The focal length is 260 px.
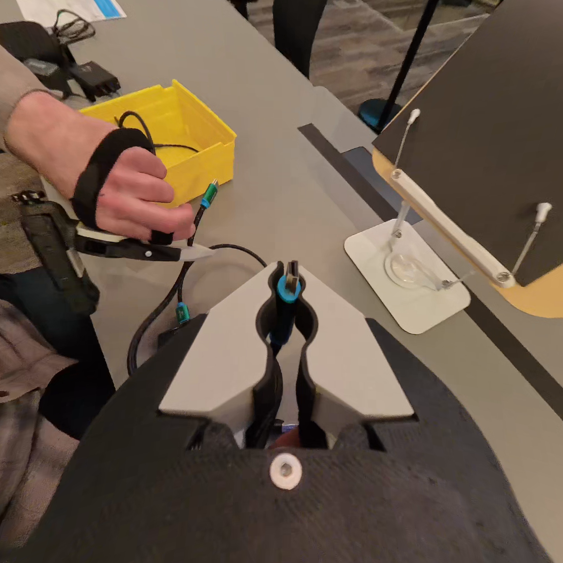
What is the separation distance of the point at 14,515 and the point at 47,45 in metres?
1.035

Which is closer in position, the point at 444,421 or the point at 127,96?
the point at 444,421

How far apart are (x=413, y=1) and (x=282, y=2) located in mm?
3074

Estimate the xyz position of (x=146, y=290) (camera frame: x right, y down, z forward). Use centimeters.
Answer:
(-23.0, 1.7, 45.1)

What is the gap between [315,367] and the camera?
0.244ft

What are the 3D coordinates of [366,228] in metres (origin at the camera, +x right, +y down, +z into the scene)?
(0.181, -0.110, 0.558)

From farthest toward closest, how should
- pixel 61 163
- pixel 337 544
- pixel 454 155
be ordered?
pixel 454 155, pixel 61 163, pixel 337 544

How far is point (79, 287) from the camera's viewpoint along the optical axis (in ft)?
0.923

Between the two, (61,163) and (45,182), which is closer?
(61,163)

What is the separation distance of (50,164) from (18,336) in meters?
0.301

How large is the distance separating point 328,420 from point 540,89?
0.460 meters

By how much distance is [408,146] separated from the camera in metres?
0.381

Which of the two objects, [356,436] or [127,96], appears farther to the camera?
[127,96]

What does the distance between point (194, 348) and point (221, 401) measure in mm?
22

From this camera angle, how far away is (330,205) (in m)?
0.581

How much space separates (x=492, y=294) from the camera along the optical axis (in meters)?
0.505

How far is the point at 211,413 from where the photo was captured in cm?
6.3

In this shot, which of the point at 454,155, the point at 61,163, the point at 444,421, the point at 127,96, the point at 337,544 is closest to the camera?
the point at 337,544

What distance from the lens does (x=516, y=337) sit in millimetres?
467

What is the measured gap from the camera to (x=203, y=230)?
52.1cm

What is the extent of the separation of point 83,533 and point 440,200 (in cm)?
42.7

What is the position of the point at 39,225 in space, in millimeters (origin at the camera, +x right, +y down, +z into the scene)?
(-224, -51, 249)

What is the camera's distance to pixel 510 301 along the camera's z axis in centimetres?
31.9
